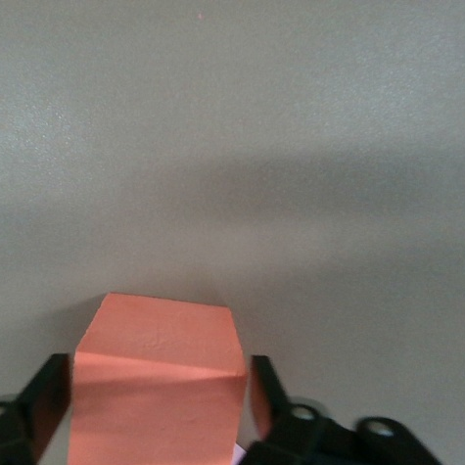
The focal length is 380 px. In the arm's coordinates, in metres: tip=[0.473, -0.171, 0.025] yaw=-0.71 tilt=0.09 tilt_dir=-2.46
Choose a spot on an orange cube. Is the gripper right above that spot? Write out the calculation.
Orange cube: pixel (160, 393)
Where the gripper would land: (159, 382)
Gap right in the picture ~ 0.002 m
Gap up in the picture ~ 0.013 m (measured parallel to the ground, though from here the point appears below the landing spot)
Picture right, in the arm's axes = (cos(yaw), sin(yaw)) = (cos(-0.71), sin(-0.71)) = (0.758, -0.652)
Picture up, in the arm's axes = (-sin(yaw), cos(yaw)) = (0.652, 0.758)
Move = gap right * picture right + gap up * picture up = 0.002 * (0.758, -0.652) + 0.013 * (0.652, 0.758) = (0.010, 0.009) m
New position = tip + move = (0.473, -0.171) + (0.010, 0.009) = (0.483, -0.162) m
Distance to move = sqrt(0.010**2 + 0.009**2) = 0.013 m
Lined up (within 0.02 m)? 0.013 < 0.02, so yes
